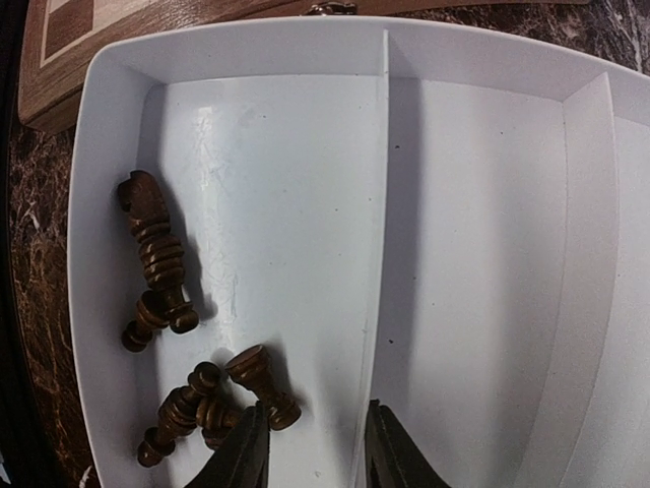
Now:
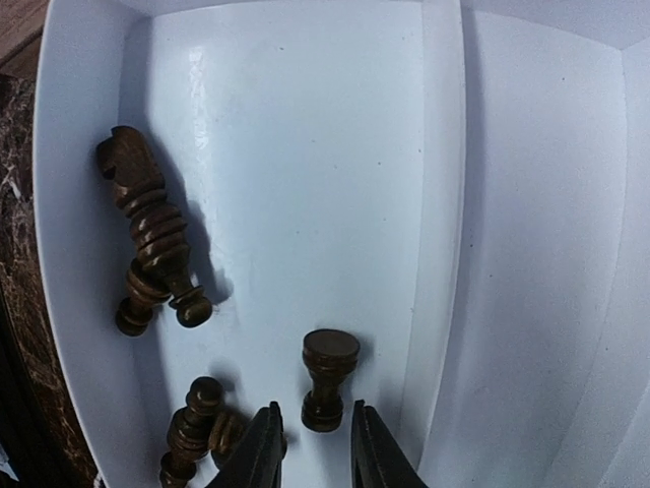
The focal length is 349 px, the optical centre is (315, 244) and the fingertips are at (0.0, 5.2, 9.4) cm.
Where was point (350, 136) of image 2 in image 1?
[314, 187]
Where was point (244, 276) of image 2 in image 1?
[227, 296]
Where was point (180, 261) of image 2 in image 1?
[175, 280]
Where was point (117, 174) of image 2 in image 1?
[132, 208]
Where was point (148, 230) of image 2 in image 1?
[153, 253]
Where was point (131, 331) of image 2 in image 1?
[134, 348]
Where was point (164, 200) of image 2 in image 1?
[167, 232]
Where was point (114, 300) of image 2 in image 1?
[122, 318]
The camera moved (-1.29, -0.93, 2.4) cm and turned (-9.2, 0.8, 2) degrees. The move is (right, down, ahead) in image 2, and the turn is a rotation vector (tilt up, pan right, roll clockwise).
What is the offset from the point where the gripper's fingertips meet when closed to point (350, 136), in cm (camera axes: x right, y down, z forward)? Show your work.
Match in image 1: (314, 187)
Lens distortion: small
With the camera's turn undone = (314, 187) rotated by (9.2, -0.8, -2) degrees = (306, 128)
Shift in x = 306 - 350 = -44 px
Pixels from centre = 306 - 315 = -9 px
Depth = (focal length * move right - pixels from centre * move ahead) / shift = (349 * (-1.29) - (-9) * 2.4) / (-44) = (-450.21 - (-21.6)) / (-44) = -428.61 / (-44) = 9.7 cm
Right of the camera = (x - centre x) * depth / focal length = (350 - 315) * 9.7 / 349 = 1.0 cm
Down from the camera = (y - centre y) * depth / focal length = (136 - 244) * 9.7 / 349 = -3.0 cm
Offset = (right, down, depth) - fingertips = (1.0, -3.0, 9.7) - (0.0, 5.2, 9.4) = (1.0, -8.2, 0.3) cm
Between the fingers? no
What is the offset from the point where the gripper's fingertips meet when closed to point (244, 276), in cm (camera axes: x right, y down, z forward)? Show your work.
Match in image 1: (227, 296)
Lens distortion: small
With the camera's turn undone = (227, 296) rotated by (9.2, -0.8, -2) degrees = (224, 243)
Shift in y = 243 - 276 = -33 px
Pixels from centre = 243 - 244 = -1 px
Depth = (focal length * move down - pixels from centre * move ahead) / shift = (349 * (-0.93) - (-1) * 2.4) / (-33) = (-324.57 - (-2.4)) / (-33) = -322.17 / (-33) = 9.8 cm
Right of the camera = (x - centre x) * depth / focal length = (244 - 315) * 9.8 / 349 = -2.0 cm
Down from the camera = (y - centre y) * depth / focal length = (276 - 244) * 9.8 / 349 = 0.9 cm
Offset = (right, down, depth) - fingertips = (-2.0, 0.9, 9.8) - (0.0, 5.2, 9.4) = (-2.0, -4.3, 0.4) cm
Between the fingers? no
